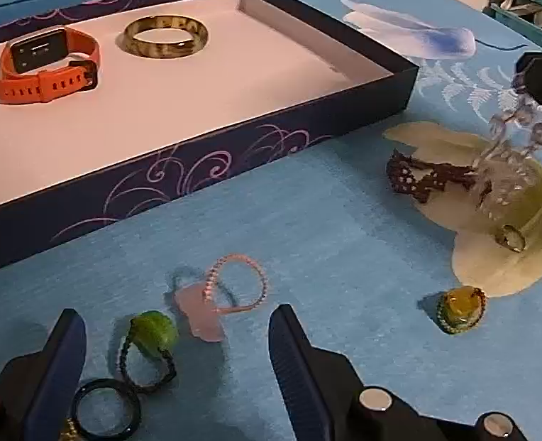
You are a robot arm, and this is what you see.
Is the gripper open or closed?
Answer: The gripper is open.
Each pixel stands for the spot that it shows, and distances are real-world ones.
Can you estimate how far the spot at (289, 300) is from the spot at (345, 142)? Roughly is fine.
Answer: Around 108 mm.
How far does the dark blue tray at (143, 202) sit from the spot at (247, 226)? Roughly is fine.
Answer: Just about 45 mm.
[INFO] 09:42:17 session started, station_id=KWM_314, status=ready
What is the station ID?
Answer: The station ID is KWM_314.
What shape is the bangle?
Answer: Round
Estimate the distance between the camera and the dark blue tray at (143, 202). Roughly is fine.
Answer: Its depth is about 174 mm.
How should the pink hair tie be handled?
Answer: Pinch it gently; avoid stretching it.
